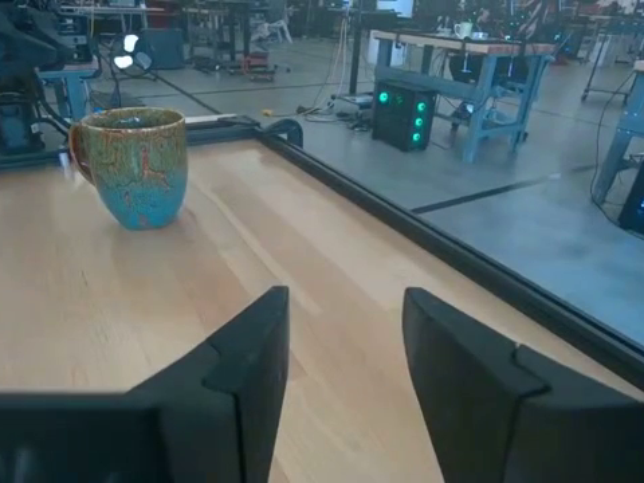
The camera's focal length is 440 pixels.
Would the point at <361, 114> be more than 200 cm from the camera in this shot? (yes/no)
Yes.
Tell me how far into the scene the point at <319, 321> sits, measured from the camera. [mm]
347 mm.
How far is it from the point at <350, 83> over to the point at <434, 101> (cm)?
115.1 cm.
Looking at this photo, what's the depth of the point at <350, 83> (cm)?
428.1 cm.
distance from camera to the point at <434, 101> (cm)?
340.4 cm.
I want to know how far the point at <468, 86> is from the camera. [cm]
319.2 cm.
